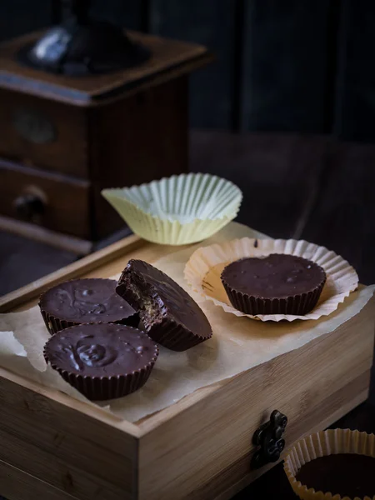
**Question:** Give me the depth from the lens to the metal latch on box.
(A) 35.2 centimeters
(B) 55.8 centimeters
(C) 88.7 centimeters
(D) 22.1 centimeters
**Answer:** C

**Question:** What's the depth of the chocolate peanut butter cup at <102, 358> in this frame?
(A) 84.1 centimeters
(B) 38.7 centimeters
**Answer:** A

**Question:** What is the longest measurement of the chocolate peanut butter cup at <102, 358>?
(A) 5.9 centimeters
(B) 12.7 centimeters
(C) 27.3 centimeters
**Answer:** A

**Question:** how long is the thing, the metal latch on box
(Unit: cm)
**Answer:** 3.4 centimeters

